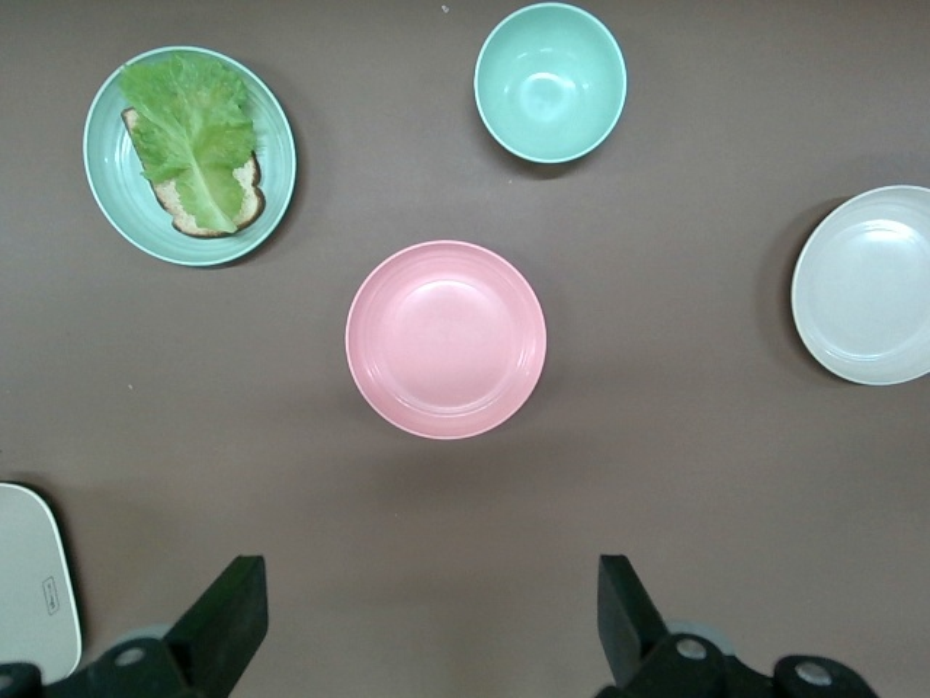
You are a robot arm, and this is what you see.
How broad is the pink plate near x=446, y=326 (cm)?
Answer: around 19.7 cm
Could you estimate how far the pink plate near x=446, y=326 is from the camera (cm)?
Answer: around 57.5 cm
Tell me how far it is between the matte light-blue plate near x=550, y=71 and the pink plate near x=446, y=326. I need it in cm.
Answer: around 26.3 cm
